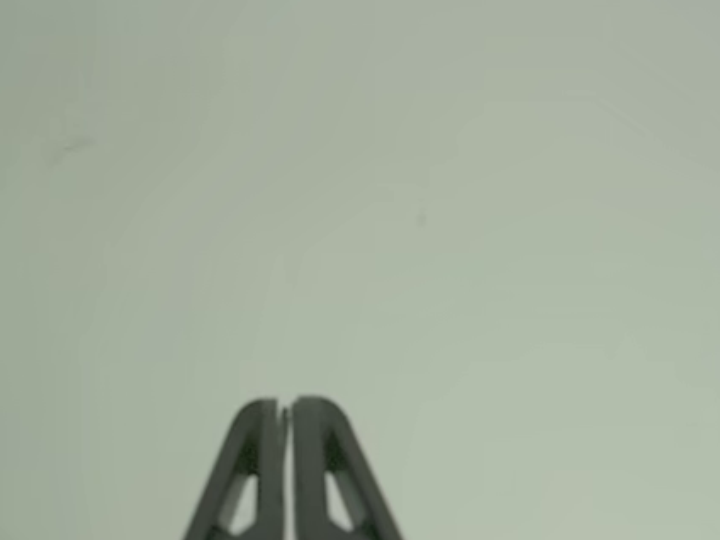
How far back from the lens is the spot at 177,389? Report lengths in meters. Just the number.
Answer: 0.63
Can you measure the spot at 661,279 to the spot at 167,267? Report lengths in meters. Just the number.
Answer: 0.36
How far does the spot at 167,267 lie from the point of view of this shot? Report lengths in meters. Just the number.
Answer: 0.59
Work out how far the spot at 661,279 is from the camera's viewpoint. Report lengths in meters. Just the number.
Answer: 0.63
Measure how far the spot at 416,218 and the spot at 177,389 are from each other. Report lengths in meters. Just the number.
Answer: 0.22
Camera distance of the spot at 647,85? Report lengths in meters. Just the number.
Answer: 0.57
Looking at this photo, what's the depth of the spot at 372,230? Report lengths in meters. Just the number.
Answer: 0.59
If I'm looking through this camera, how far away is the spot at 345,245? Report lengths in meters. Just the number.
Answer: 0.60
